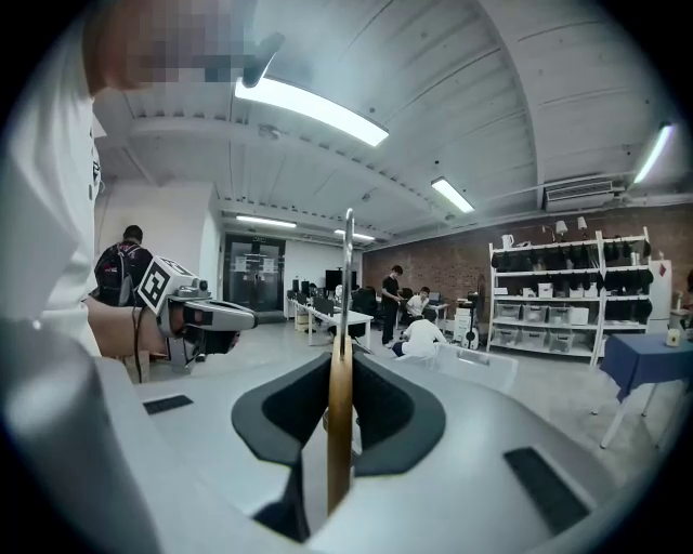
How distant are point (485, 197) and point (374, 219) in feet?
8.625

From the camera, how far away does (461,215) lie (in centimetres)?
336.0

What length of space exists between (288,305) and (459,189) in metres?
5.299

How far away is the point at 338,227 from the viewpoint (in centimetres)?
428.2

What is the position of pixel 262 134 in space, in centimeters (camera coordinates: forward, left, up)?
(106.0, 71.9, 121.7)

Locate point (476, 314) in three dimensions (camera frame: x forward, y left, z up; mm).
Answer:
(2834, -2765, -833)

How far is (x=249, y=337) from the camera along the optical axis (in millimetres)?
3270

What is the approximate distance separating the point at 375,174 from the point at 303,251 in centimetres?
353.3

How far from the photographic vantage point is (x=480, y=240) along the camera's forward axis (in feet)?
10.232

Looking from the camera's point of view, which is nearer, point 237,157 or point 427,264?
point 237,157

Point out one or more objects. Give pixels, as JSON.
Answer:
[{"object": "hanger", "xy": [338, 434]}]

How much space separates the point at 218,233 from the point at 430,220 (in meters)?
5.206

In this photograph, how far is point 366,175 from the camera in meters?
2.095

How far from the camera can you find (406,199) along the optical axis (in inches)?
102.39

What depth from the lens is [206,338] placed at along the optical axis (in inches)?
8.16

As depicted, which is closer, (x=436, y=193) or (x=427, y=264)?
(x=436, y=193)

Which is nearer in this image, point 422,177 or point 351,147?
point 351,147

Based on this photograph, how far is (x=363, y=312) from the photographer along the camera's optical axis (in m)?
2.780
